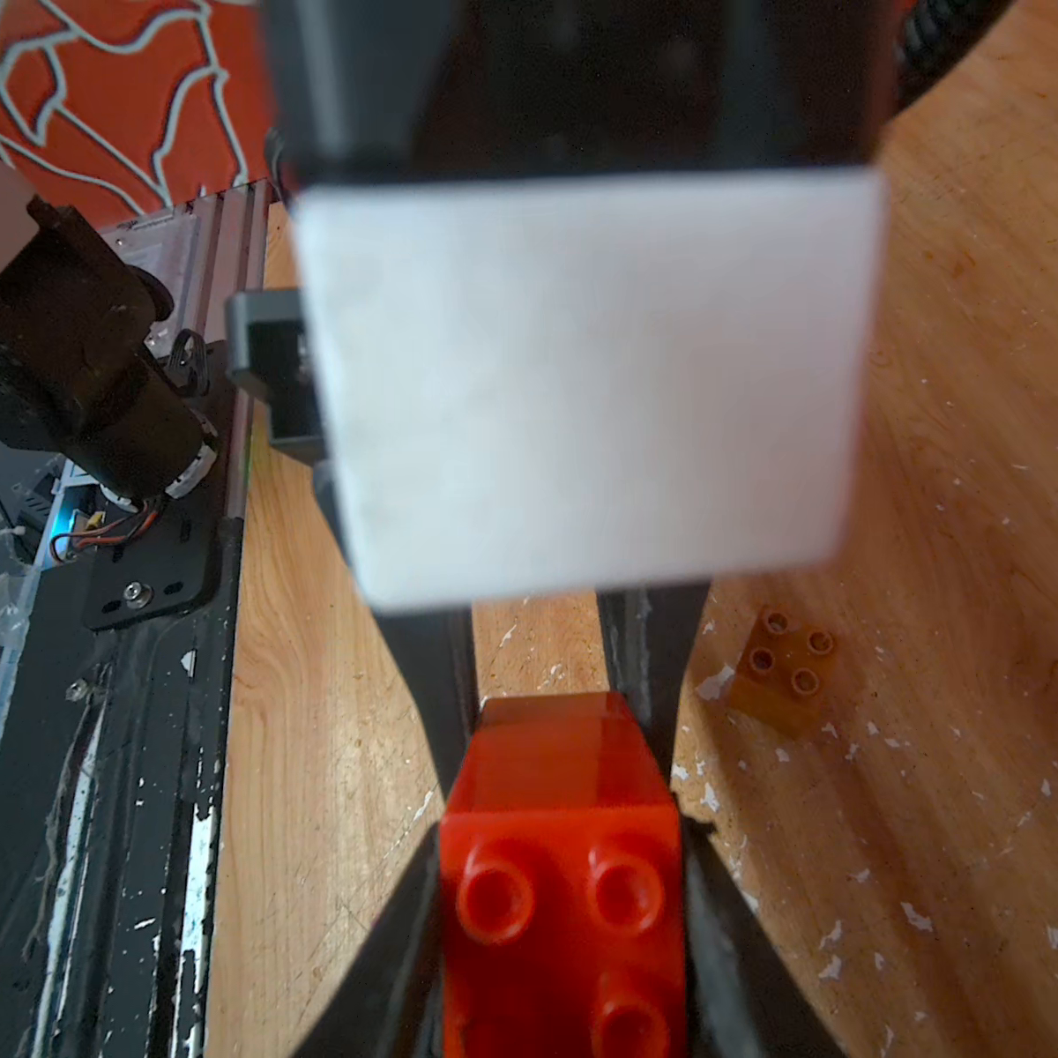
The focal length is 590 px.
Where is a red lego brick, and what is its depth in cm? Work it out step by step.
Location: (560, 828)
Opposite edges: (441, 880), (680, 874)
Size in the image = √((680 − 441)² + (880 − 874)²) = 239 px
Actual size ≈ 3.1 cm
Depth = focal length × actual size ÷ size in the image = 590 × 3.1 ÷ 239 = 7.7 cm
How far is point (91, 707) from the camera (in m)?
0.30
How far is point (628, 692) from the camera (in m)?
0.13
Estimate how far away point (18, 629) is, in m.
0.33
